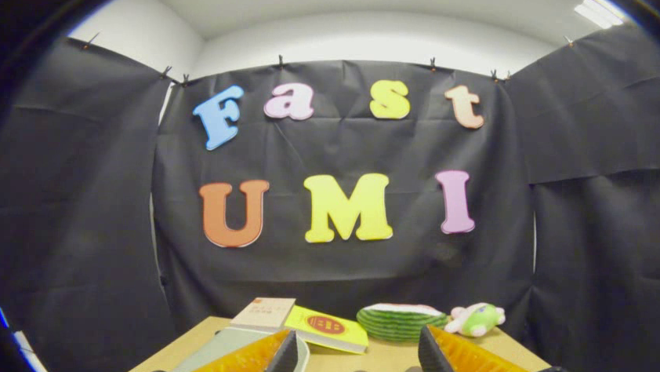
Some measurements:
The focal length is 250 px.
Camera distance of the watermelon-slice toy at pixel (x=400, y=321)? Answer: 62.3 cm from the camera.
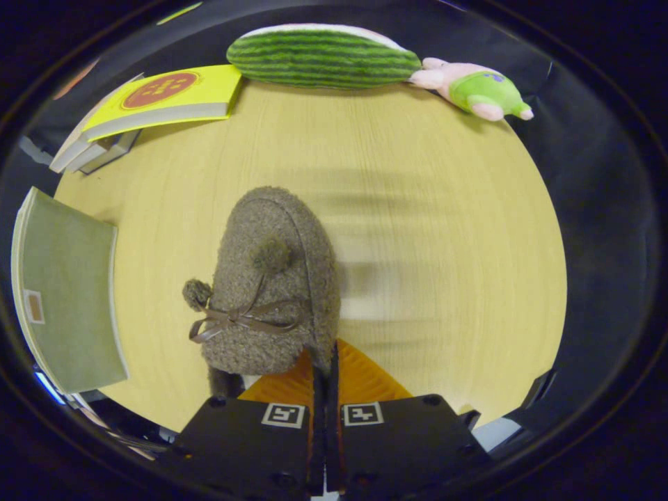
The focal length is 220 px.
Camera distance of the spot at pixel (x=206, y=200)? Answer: 21.5 cm from the camera.
